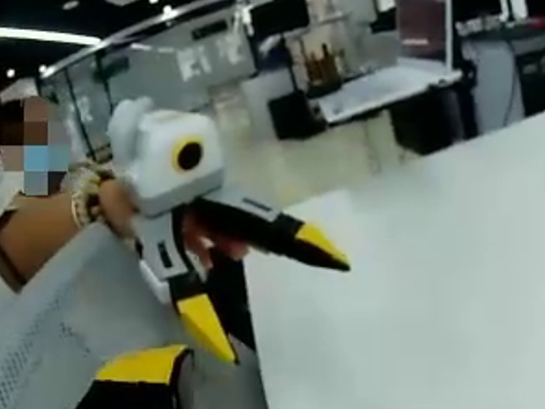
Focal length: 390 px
Input: Please compute the straight-line distance between point [529, 205] and point [544, 262]. Report lengths in cm. Just the number.
Output: 11.6
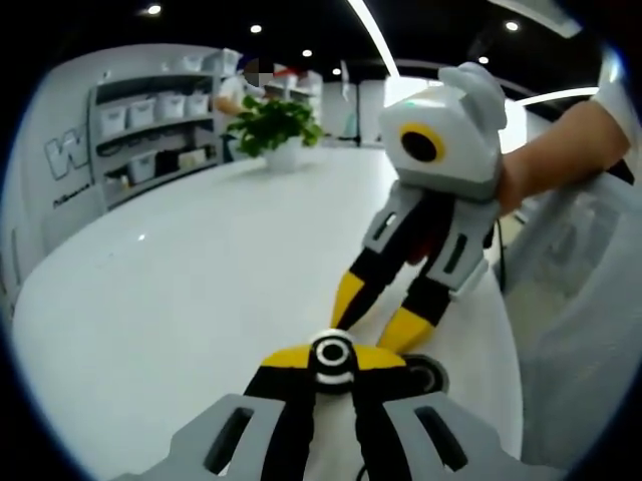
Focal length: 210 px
Input: Please compute the straight-line distance between the wheel at [331, 353] and point [242, 258]. Report lengths in cm. Just the number.
Output: 17.4
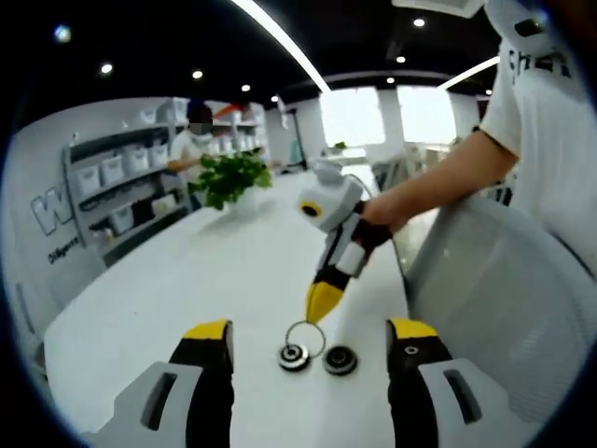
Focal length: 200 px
Input: Please compute the straight-line distance between the green plant at [229, 177] and the person at [195, 140]. Report lengths in cm. Just the number.
Output: 98.0
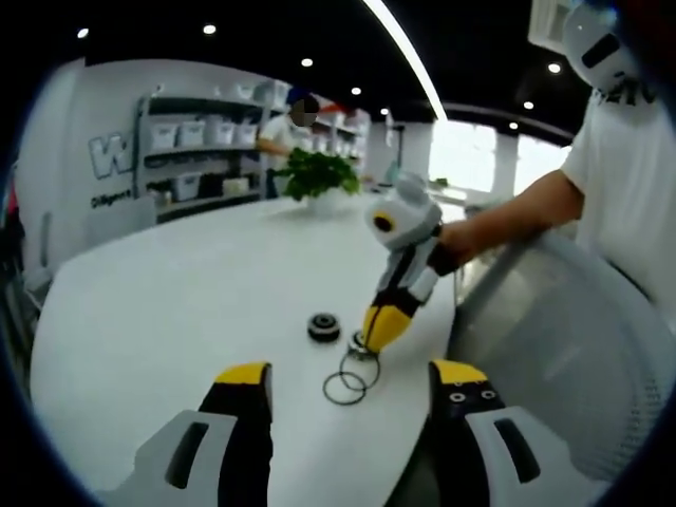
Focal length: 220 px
Input: Please compute the straight-line distance between point [398, 248] and point [338, 107]. Report lengths in cm. Just the number.
Output: 428.0
